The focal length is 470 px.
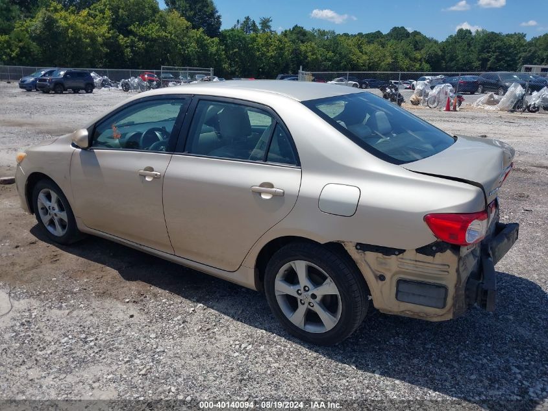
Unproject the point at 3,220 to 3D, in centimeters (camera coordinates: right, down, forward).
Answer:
(-327, 18, 568)

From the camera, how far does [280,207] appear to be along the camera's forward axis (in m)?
3.13

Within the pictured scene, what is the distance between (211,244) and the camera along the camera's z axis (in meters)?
3.59

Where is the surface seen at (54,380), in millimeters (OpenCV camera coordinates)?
(-1385, 1101, 2956)

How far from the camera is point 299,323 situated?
3289 mm

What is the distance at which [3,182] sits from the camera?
7.20 meters

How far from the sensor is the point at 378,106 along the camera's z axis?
390cm

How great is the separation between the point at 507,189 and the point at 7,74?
46.6 meters

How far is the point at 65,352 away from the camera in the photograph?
127 inches

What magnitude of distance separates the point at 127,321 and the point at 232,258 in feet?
3.14

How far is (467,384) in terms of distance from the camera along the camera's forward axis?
289 centimetres

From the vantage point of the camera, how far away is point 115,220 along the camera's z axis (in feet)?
13.8

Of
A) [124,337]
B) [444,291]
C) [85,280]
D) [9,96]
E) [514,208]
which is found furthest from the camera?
[9,96]

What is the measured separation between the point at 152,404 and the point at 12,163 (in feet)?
24.8

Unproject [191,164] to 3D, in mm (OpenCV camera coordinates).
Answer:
(-635, -316, 3626)

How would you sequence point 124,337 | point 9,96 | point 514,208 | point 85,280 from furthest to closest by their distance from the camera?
point 9,96 → point 514,208 → point 85,280 → point 124,337

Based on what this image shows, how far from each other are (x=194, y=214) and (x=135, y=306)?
3.09ft

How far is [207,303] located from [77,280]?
50.5 inches

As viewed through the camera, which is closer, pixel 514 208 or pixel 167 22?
pixel 514 208

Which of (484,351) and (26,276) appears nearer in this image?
(484,351)

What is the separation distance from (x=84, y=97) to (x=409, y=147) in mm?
29754

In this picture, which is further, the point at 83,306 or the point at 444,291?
the point at 83,306

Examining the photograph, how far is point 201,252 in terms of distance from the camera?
3.68 metres
